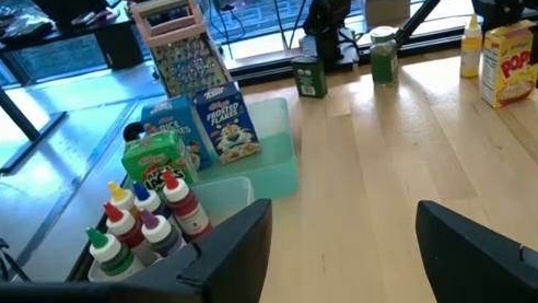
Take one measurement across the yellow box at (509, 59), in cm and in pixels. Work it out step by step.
True size ~ 12.8 cm
Opposite edges: (509, 25), (509, 103)
Size in pixels = 103 - 25 = 78 px
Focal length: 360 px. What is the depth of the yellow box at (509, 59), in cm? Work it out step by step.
Depth = focal length * true size / size in pixels = 360 * 12.8 / 78 = 59.1 cm
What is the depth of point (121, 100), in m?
2.916
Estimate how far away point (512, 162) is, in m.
0.491
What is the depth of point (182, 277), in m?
0.061
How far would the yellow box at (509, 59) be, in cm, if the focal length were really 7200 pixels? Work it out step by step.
Depth = focal length * true size / size in pixels = 7200 * 12.8 / 78 = 1181.5 cm
